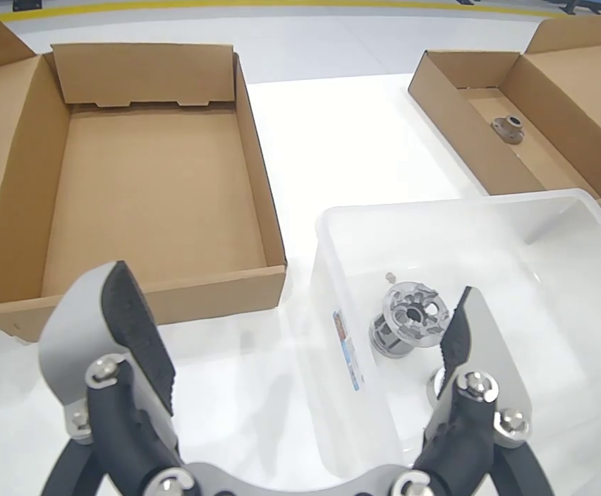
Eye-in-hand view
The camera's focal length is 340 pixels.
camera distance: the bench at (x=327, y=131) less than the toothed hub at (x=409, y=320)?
no
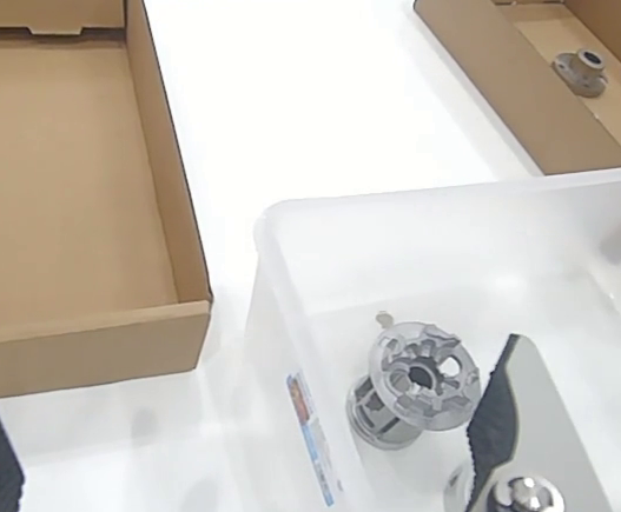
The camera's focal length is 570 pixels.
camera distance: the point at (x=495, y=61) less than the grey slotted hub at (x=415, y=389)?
no
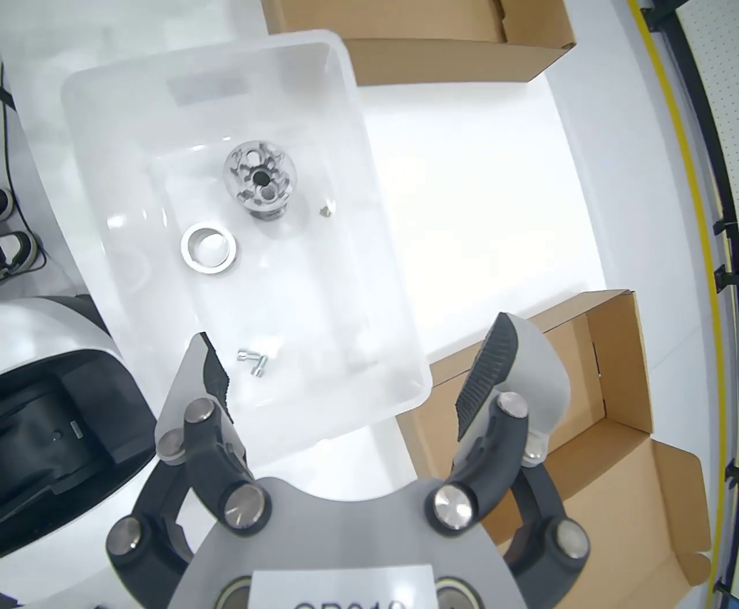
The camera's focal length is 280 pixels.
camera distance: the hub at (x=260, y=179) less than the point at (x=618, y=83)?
yes
